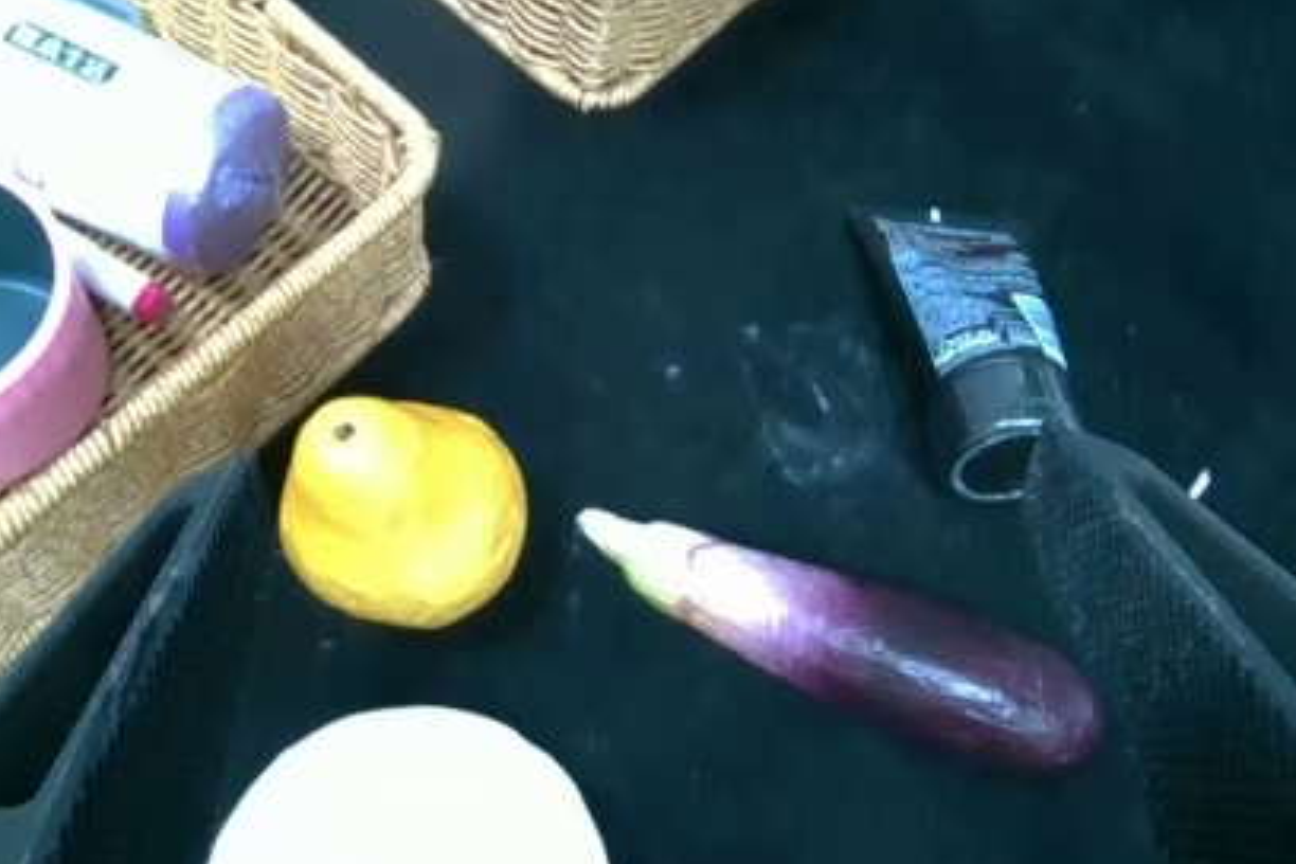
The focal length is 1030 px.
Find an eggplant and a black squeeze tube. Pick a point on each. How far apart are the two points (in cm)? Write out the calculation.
Eggplant: pixel (970, 687), depth ≈ 30.5 cm
Black squeeze tube: pixel (976, 335), depth ≈ 35.4 cm
Gap across the image ≈ 11.5 cm
Depth gap = 35.4 - 30.5 = 4.9 cm
Straight-line distance = √(gap across the image² + depth gap²) = √(11.5² + 4.9²) = 12.5 cm
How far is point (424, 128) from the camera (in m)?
0.32
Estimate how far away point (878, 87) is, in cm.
44.2
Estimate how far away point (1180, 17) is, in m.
0.48
